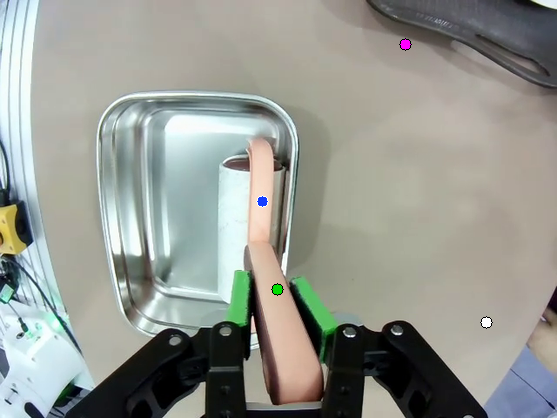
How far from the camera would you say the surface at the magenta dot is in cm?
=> 20.0
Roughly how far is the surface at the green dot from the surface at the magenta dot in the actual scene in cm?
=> 19.7
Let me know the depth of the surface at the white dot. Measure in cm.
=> 29.2
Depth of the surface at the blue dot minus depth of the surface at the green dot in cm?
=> 4.1
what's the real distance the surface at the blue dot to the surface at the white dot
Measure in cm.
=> 30.3
